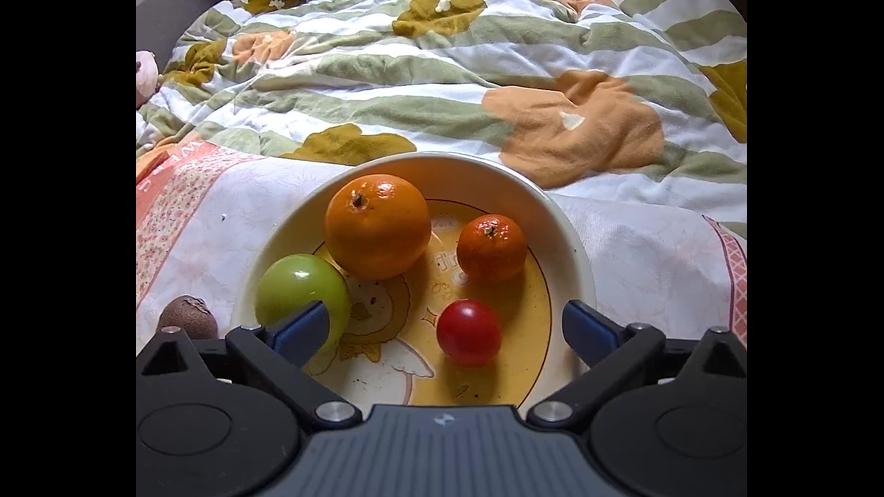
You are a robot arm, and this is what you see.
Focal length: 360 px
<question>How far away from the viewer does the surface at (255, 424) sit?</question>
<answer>about 0.051m</answer>
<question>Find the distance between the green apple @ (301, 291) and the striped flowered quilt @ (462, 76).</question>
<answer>about 0.558m</answer>
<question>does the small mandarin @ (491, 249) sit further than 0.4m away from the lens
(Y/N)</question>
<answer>N</answer>
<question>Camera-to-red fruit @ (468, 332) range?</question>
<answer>about 0.158m</answer>
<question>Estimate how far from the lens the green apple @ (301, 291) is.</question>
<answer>about 0.167m</answer>
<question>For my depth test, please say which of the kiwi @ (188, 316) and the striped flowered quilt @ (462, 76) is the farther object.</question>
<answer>the striped flowered quilt</answer>
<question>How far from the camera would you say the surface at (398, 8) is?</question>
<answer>about 0.790m</answer>
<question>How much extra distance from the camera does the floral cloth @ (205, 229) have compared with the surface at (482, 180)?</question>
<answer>about 0.080m</answer>
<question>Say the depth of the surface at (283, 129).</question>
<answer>about 0.681m</answer>
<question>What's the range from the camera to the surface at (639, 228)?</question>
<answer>about 0.203m</answer>
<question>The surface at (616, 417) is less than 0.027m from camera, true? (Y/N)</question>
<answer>N</answer>
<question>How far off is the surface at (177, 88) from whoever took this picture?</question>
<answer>about 0.817m</answer>
